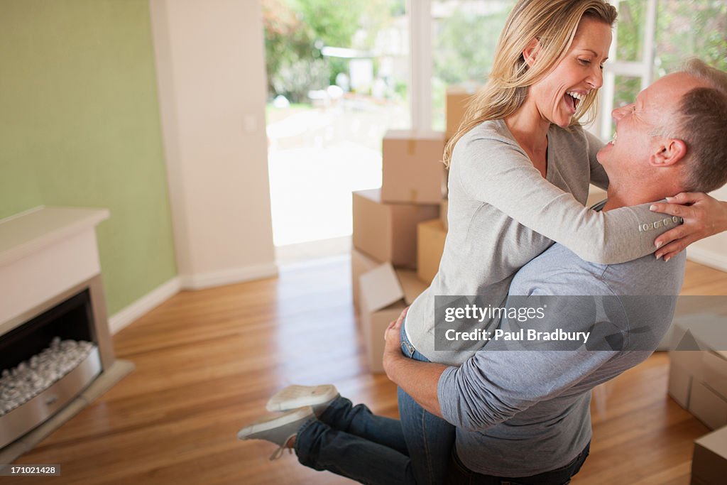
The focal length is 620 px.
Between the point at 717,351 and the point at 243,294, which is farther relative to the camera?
the point at 243,294

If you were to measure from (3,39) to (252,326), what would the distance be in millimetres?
1738

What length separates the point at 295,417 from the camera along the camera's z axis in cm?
165

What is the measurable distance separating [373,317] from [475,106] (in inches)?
62.6

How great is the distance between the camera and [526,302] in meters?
1.03

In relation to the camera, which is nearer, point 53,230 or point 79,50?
point 53,230

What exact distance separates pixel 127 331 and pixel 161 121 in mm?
1219

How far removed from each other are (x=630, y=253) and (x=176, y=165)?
313 cm

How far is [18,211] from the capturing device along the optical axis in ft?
8.57

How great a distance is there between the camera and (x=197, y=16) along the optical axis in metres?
3.48

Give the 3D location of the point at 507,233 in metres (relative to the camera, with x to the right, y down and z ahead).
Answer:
(0.25, -0.02, 1.09)

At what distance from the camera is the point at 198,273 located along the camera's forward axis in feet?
12.7

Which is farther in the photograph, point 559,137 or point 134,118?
point 134,118

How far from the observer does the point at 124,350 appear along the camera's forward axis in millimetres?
3051

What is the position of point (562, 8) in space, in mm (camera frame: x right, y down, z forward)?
(365, -430, 1131)

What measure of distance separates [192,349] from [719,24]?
135 inches

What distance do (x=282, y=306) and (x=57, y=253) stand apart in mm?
1397

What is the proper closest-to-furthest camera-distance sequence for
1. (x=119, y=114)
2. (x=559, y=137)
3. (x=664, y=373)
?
(x=559, y=137), (x=664, y=373), (x=119, y=114)

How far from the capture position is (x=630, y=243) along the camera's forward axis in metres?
0.94

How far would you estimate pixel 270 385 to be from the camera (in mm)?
2703

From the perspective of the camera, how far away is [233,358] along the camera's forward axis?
2.95 metres

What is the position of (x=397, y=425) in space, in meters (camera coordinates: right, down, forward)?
(0.09, 0.48, 1.61)

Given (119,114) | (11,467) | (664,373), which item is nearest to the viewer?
(11,467)
